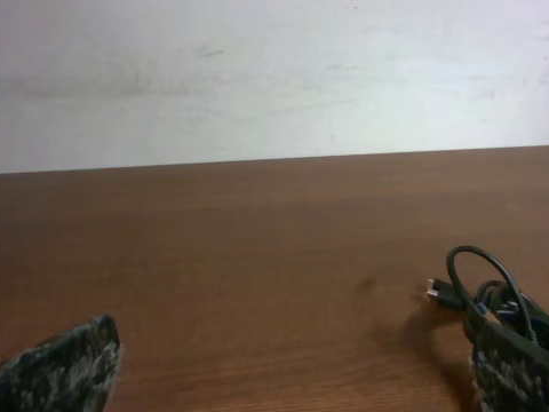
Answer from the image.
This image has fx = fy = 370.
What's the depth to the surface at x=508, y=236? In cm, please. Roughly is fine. 41cm
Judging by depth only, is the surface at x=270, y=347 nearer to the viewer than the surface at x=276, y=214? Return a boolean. true
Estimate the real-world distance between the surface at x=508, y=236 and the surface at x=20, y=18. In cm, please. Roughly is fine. 69cm
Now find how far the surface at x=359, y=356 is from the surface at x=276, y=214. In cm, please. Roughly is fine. 23cm
